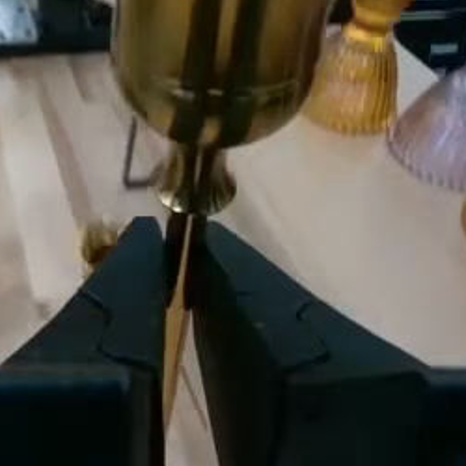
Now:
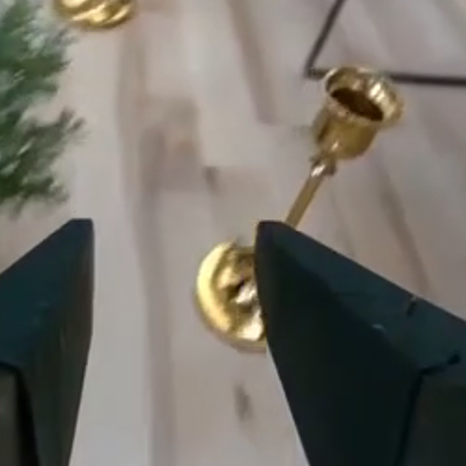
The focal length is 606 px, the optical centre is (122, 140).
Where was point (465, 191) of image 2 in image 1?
hidden
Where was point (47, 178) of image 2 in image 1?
out of view
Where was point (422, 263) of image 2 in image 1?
hidden
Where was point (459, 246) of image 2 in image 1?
hidden
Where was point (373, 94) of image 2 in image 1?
hidden
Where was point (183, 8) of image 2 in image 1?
[4, 142]
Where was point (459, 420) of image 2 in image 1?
on the gripper
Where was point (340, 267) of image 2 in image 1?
on the gripper
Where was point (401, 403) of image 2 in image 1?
on the gripper
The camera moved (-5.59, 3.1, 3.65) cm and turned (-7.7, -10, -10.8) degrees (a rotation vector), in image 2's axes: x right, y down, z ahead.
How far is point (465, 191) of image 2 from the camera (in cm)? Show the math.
Same point in image 1: hidden, so can't triangulate
Depth by eye ≈ 42.1 cm
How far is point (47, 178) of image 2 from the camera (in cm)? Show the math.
Same point in image 1: out of view, so can't triangulate
Depth by eye ≈ 24.3 cm
